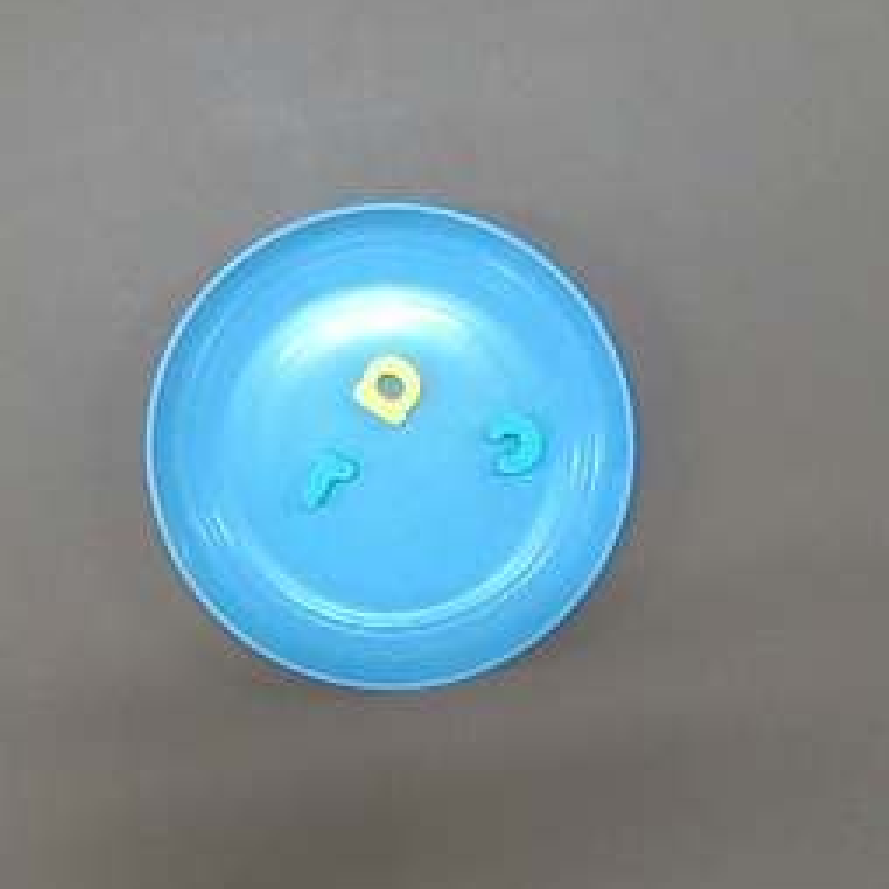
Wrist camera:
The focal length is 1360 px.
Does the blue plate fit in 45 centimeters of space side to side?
Yes
